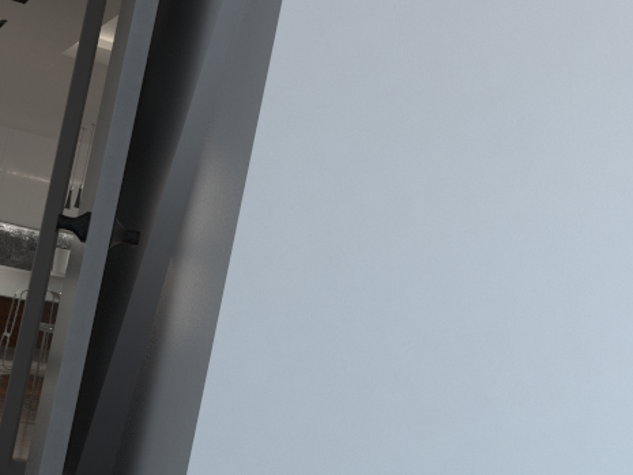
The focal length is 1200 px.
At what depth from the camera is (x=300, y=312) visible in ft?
5.60

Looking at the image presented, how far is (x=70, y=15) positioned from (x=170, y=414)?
5.93 meters

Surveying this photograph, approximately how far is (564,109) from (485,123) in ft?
0.43

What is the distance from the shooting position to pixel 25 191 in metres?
13.6

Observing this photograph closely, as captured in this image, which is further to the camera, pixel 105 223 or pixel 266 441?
pixel 105 223

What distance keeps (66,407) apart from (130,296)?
392 millimetres

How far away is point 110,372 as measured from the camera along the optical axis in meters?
2.63

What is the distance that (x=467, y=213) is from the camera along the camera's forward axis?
1776 mm

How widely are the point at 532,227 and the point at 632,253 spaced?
0.57 feet

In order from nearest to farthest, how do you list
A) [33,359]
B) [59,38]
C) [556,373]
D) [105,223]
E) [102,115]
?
[556,373] → [105,223] → [102,115] → [33,359] → [59,38]

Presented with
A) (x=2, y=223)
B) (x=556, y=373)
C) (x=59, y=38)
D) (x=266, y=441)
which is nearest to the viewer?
(x=266, y=441)

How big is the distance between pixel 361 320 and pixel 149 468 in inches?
23.2

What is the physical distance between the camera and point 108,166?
88.1 inches

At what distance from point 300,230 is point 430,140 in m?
0.24

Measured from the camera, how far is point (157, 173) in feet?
8.31

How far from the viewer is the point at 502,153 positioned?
1.79 meters

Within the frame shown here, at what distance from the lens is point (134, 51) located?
2.26 meters

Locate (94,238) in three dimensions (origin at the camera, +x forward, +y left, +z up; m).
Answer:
(2.23, 0.40, 0.00)

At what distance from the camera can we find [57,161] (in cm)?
527

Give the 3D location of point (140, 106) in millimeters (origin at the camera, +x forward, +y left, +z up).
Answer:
(3039, 432, 321)

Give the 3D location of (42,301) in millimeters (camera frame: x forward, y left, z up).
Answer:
(5250, 1176, -281)

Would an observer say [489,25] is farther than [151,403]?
No

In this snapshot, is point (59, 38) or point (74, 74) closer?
point (74, 74)
